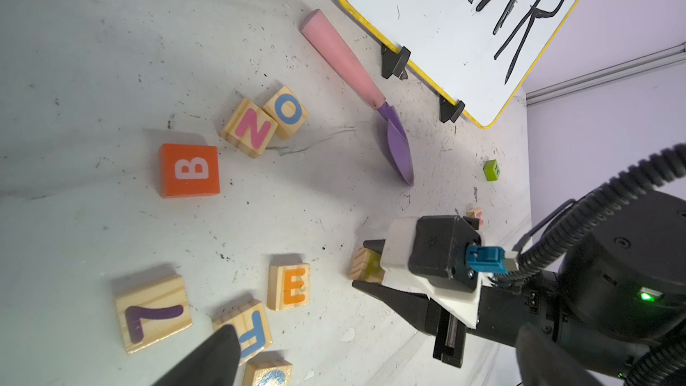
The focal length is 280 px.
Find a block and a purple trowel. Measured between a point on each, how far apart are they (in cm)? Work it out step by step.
Block: at (154, 313), depth ≈ 15.3 cm
Purple trowel: at (318, 29), depth ≈ 25.2 cm
Gap across the image ≈ 21.1 cm
Depth gap = 25.2 − 15.3 = 9.9 cm
Straight-line distance = √(gap across the image² + depth gap²) = √(21.1² + 9.9²) = 23.3 cm
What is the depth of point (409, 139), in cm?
37.3
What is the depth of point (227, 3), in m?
0.215
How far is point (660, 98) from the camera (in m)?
0.666
